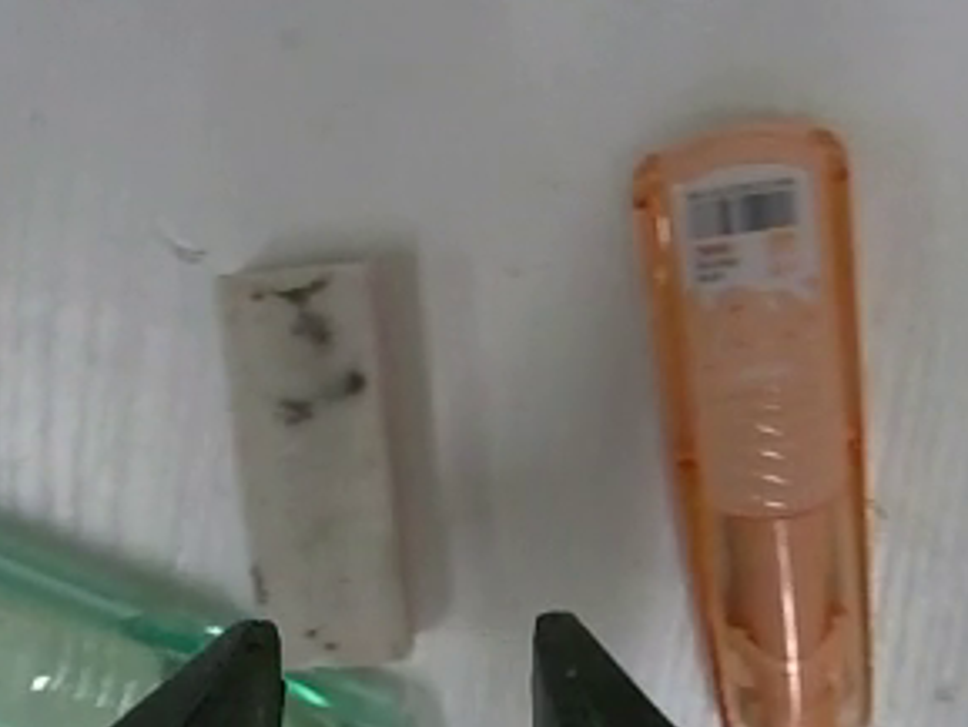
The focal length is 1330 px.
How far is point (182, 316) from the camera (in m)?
0.182
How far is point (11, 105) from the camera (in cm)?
17.9
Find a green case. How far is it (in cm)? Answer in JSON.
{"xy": [58, 668], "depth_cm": 18.0}
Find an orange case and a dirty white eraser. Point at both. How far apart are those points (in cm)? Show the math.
Orange case: at (775, 467), depth: about 16.6 cm
Dirty white eraser: at (329, 447), depth: about 17.5 cm
Difference in the image plane: about 5.7 cm
Depth difference = 17.5 - 16.6 = 0.9 cm
Straight-line distance = sqrt(difference in the image plane^2 + depth difference^2) = sqrt(5.7^2 + 0.9^2) = 5.8 cm
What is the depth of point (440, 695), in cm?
18.9
